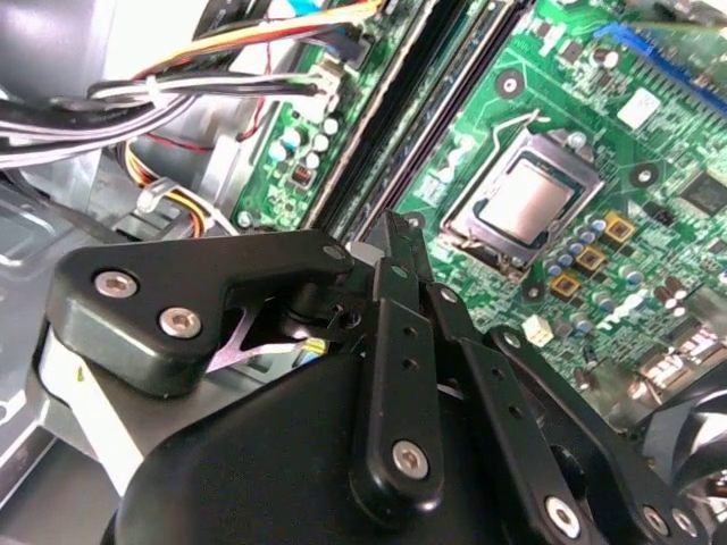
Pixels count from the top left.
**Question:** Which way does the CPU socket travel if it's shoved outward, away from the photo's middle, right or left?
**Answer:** right

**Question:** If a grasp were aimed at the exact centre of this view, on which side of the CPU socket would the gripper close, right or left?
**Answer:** left

